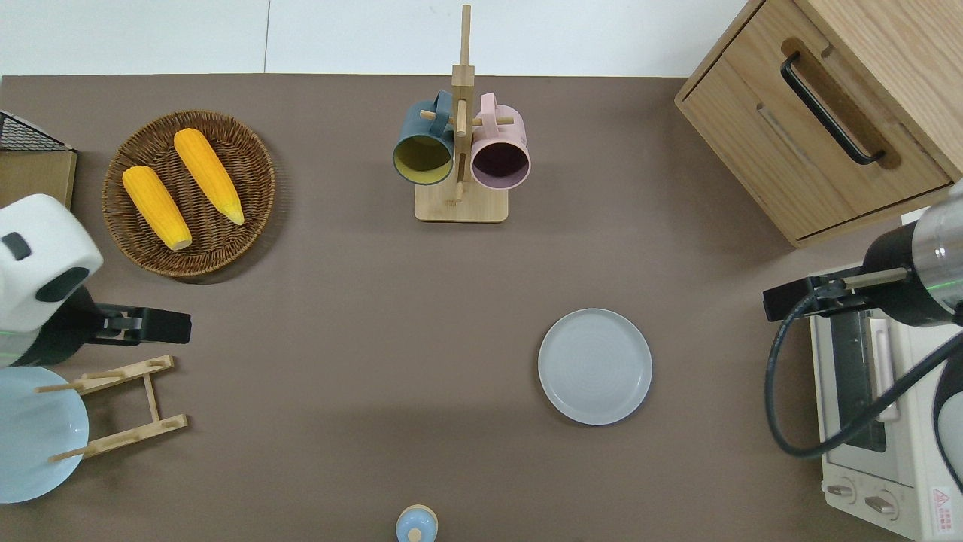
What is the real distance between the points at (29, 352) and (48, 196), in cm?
11.0
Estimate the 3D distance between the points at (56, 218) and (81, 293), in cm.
8.2
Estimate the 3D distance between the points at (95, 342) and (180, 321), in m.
0.064
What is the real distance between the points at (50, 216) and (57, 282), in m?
0.045
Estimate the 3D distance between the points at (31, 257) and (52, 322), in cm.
6.1
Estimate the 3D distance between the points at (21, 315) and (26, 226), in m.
0.058
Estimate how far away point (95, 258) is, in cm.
35.2
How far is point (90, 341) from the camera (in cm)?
43.3
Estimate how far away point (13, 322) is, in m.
0.329
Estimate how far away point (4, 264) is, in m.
0.329
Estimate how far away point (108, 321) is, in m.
0.427
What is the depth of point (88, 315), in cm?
40.5
